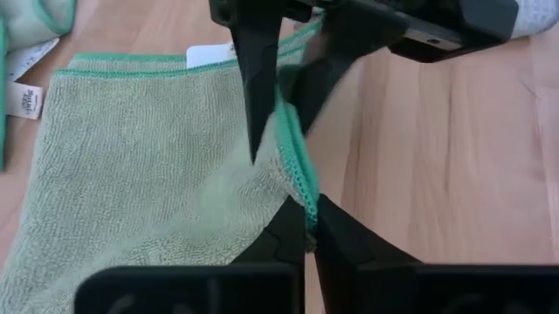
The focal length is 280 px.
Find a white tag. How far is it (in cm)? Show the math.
Location: (24, 99)
Edges: (20, 117), (25, 84)
Size in the image = √((25 - 20)² + (117 - 84)²) = 33 px
Physical size ≈ 2.5 cm
Depth = focal length × physical size / size in the image = 280 × 2.5 / 33 = 21.2 cm
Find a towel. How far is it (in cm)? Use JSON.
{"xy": [150, 194], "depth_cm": 18.2}
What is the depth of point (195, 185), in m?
0.184
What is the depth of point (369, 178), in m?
0.195
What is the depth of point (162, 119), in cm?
20.1
